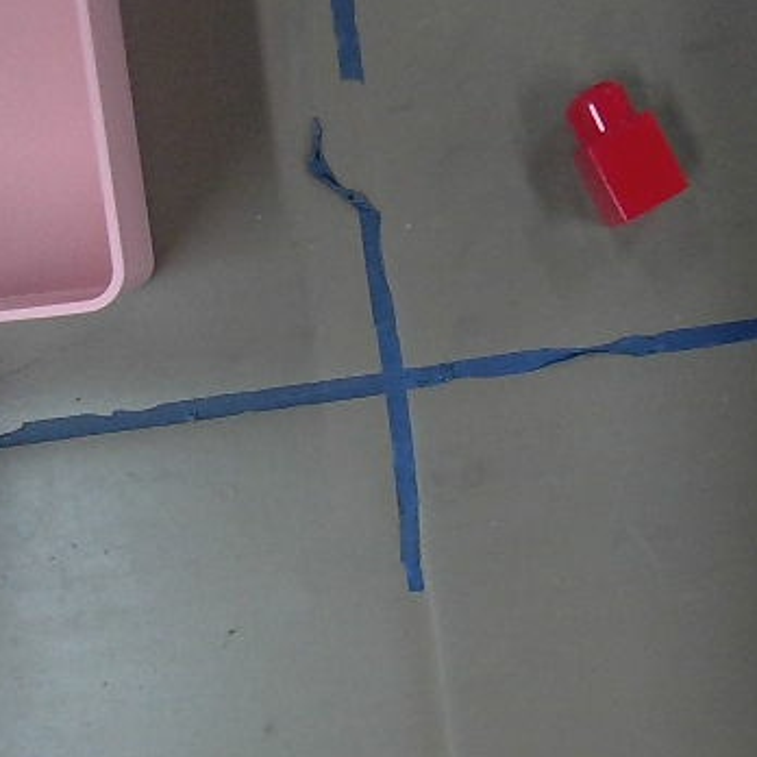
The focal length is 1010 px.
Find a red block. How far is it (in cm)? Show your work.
Pixel: (629, 164)
Endpoints: (590, 88), (651, 210)
Apparent size = sqrt((651 - 590)^2 + (210 - 88)^2) = 136 px
Real size ≈ 5.8 cm
Depth = focal length * real size / apparent size = 1010 * 5.8 / 136 = 43.1 cm
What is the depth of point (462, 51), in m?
0.445
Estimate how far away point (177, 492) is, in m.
0.479
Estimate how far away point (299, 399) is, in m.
0.471
